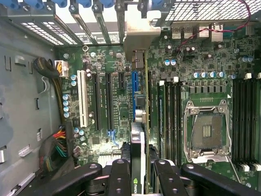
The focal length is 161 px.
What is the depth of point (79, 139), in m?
0.258
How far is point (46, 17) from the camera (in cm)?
14.4
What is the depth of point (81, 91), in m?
0.244
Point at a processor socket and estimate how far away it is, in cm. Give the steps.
Pixel: (206, 130)
Edges: (206, 106), (207, 161)
Apparent span = sqrt((207 - 206)^2 + (161 - 106)^2) = 55 px
True span: about 8.8 cm
Depth = focal length * true span / apparent span = 161 * 8.8 / 55 = 25.8 cm
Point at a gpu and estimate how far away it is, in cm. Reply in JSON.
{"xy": [138, 141], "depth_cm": 13.2}
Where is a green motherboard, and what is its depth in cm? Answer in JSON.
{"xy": [102, 61], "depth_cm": 25.1}
